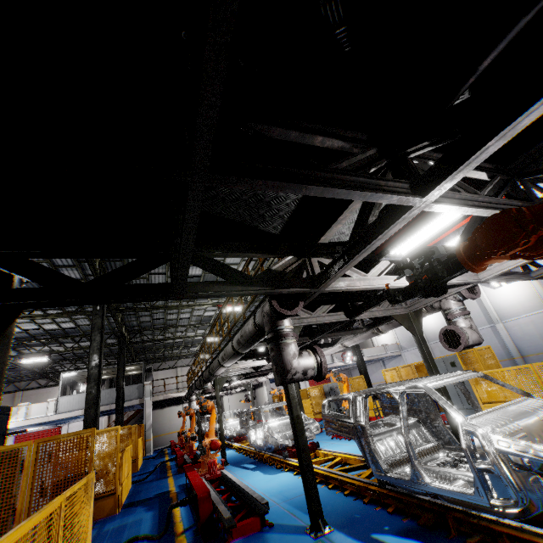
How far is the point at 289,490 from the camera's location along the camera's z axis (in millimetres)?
6574

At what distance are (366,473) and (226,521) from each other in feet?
10.4

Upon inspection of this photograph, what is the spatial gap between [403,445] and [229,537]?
3573mm

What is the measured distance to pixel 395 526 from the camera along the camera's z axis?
13.4 feet

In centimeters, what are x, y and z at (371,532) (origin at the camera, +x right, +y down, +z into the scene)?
(149, 391, 407)

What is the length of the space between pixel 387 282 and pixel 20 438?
39.7 metres

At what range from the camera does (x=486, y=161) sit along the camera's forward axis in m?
3.43

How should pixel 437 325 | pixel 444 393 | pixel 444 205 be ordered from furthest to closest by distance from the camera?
pixel 437 325, pixel 444 393, pixel 444 205

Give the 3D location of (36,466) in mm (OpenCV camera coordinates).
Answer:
(-4289, 3547, 4945)

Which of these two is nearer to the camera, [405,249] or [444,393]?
[405,249]

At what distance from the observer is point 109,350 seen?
26.1 meters

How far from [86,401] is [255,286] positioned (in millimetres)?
10208

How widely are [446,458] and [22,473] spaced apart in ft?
26.5

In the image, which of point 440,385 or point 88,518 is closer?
point 440,385

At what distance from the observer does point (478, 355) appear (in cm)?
1002

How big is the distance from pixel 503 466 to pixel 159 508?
8.35 m

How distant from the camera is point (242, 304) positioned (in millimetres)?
7984

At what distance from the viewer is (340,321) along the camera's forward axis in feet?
22.8

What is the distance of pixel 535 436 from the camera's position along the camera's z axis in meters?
3.34

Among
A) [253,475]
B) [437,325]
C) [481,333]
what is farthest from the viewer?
[437,325]

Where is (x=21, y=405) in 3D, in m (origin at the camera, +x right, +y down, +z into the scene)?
(-18.51, 9.96, 20.11)

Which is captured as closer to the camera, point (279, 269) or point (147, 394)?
point (279, 269)

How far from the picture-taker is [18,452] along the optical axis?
16.3 ft
